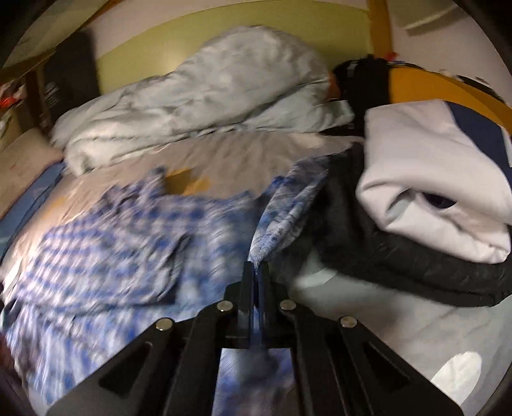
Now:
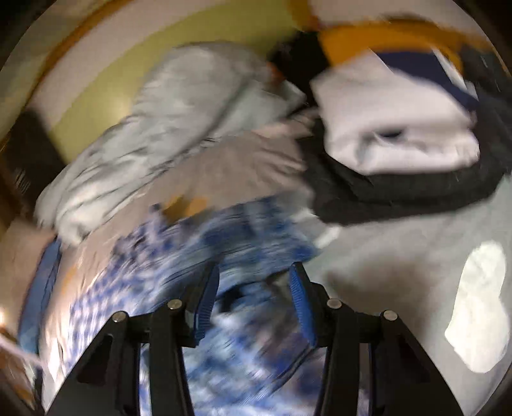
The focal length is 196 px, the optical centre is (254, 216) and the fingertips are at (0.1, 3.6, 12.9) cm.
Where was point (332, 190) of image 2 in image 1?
[345, 232]
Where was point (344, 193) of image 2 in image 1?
[356, 241]
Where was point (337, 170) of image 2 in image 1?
[357, 212]
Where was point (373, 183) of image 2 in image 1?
[391, 244]
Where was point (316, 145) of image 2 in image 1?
[345, 176]
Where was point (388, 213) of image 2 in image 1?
[392, 282]
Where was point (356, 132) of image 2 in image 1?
[399, 181]
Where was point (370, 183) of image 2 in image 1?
[387, 241]
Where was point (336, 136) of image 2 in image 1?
[375, 177]
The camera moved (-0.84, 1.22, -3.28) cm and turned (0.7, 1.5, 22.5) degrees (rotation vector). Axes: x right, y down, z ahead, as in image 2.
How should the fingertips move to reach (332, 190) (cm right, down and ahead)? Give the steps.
Same point in image 1: (345, 232)
Lens distortion: small
Corrected for the turn = (345, 232) rotated by (-0.7, -1.5, -22.5) degrees = (339, 200)
Shift in y = 200 - 190 = 10 px
Pixels from centre = 200 - 216 = -16 px
Depth = (focal length * move down - pixels from centre * move ahead) / shift = (196 * 1.22 - (-16) * (-3.28)) / 10 = (239.12 - 52.48) / 10 = 186.64 / 10 = 18.7 cm
Right of the camera ~ 7.9 cm
Down from the camera ~ -2.6 cm
From the fingertips = (right, down, depth) - fingertips = (7.9, -2.6, 18.7) - (0.1, 3.6, 12.9) = (7.8, -6.2, 5.8) cm
Between the fingers? no
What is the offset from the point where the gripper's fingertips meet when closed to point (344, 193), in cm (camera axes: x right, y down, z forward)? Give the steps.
Same point in image 1: (356, 241)
Lens distortion: large, but it mostly cancels out here
Corrected for the turn = (356, 241) rotated by (-0.7, -1.5, -22.5) degrees = (352, 204)
Shift in y = 204 - 193 = 11 px
Pixels from centre = 204 - 216 = -12 px
Depth = (focal length * move down - pixels from centre * move ahead) / shift = (196 * 1.22 - (-12) * (-3.28)) / 11 = (239.12 - 39.36) / 11 = 199.76 / 11 = 18.2 cm
Right of the camera ~ 9.1 cm
Down from the camera ~ -2.3 cm
From the fingertips = (right, down, depth) - fingertips = (9.1, -2.3, 18.2) - (0.1, 3.6, 12.9) = (9.0, -5.9, 5.3) cm
Between the fingers? no
